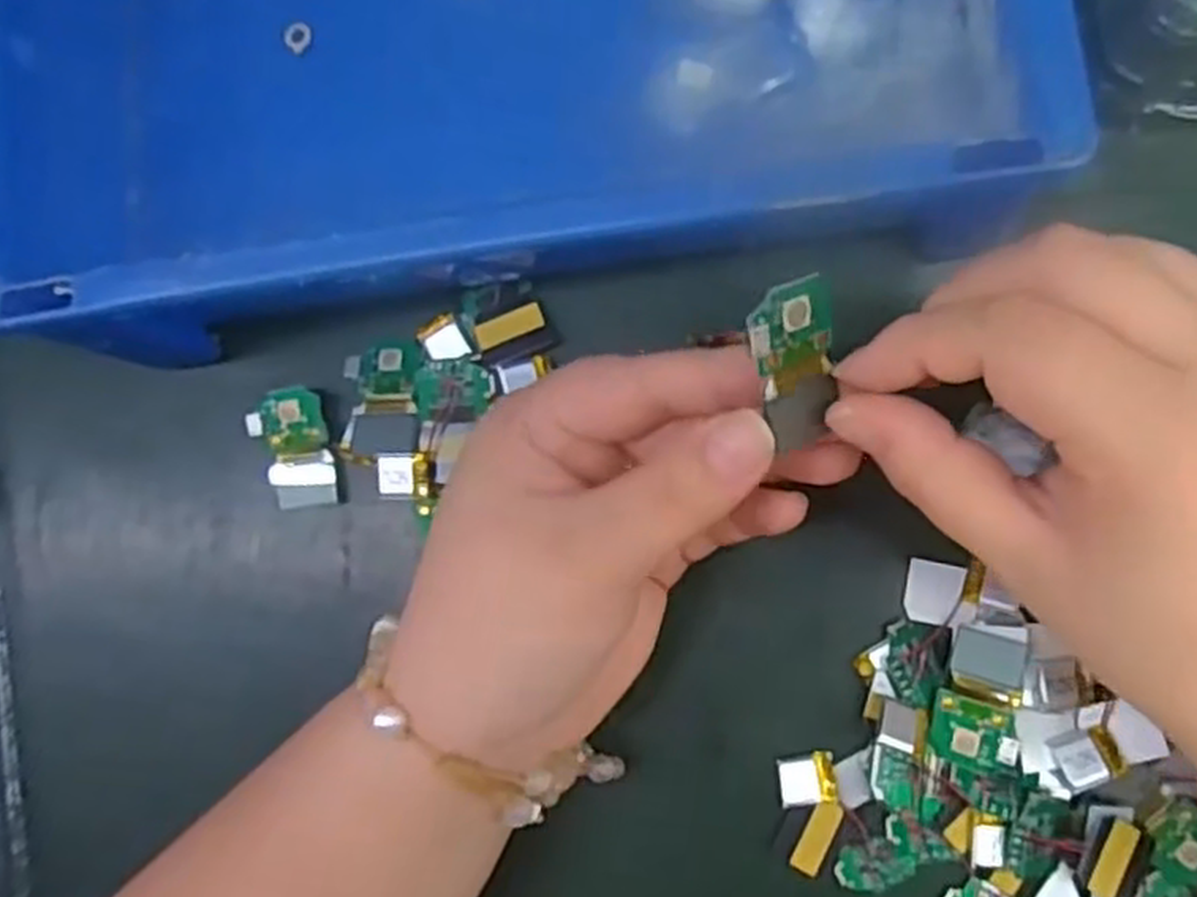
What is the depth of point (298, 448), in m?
0.322
